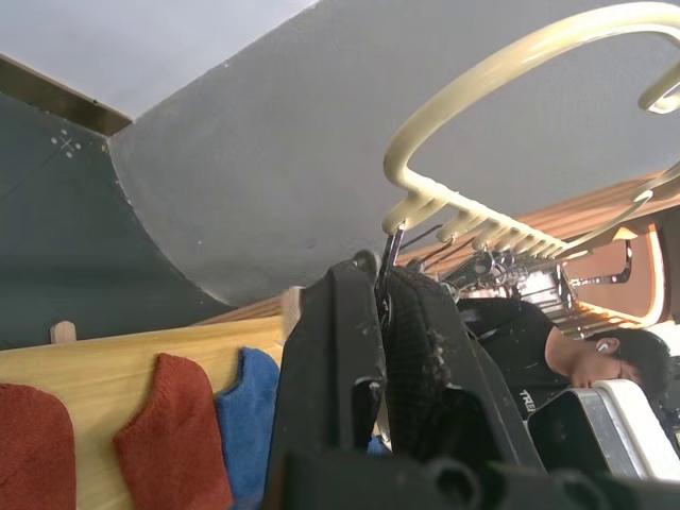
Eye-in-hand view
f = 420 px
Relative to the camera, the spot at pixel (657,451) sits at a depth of 12.2 cm.
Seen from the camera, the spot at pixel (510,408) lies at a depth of 6.5 cm.
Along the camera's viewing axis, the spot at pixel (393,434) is 7.0 cm out.
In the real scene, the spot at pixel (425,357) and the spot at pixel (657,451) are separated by 10.6 cm, point to point.
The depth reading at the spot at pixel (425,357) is 6.6 cm.
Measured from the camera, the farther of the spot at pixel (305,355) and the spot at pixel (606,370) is the spot at pixel (606,370).
